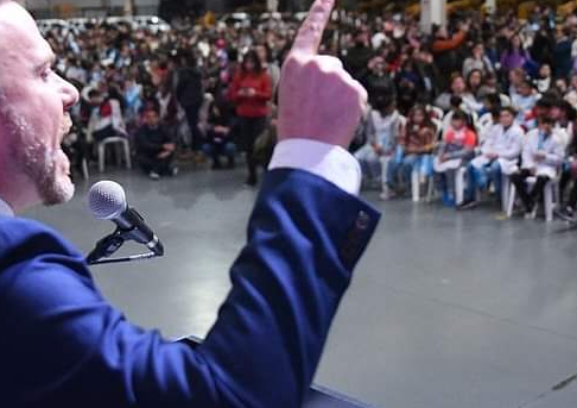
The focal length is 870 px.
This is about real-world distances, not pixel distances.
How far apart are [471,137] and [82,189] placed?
380 centimetres

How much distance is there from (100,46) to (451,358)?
13316 mm

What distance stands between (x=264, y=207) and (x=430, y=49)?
397 inches

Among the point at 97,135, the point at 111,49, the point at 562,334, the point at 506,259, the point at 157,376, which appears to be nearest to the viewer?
the point at 157,376

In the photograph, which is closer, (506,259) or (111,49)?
(506,259)

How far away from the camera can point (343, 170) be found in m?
0.78

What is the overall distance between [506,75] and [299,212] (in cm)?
1020

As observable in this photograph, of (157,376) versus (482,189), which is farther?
(482,189)

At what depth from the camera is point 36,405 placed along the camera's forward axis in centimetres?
69

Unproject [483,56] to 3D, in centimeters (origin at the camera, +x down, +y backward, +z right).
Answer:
(-179, -1048, 237)

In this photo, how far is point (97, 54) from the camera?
1518 cm

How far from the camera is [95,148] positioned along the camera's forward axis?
10.1 m

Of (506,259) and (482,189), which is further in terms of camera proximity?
(482,189)

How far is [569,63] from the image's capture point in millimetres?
11076

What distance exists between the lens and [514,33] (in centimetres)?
1114

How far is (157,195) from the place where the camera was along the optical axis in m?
8.36

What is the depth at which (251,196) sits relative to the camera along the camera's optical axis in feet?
26.9

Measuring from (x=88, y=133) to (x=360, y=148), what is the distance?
3214 millimetres

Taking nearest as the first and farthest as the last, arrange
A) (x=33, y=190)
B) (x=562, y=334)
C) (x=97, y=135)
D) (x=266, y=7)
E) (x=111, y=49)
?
(x=33, y=190), (x=562, y=334), (x=97, y=135), (x=111, y=49), (x=266, y=7)

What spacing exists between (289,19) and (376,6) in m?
6.33

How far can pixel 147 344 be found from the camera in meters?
0.70

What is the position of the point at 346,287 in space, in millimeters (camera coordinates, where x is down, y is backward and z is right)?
(74, -771, 51)

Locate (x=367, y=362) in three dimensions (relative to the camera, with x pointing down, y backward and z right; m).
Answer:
(0.75, -4.13, 0.38)
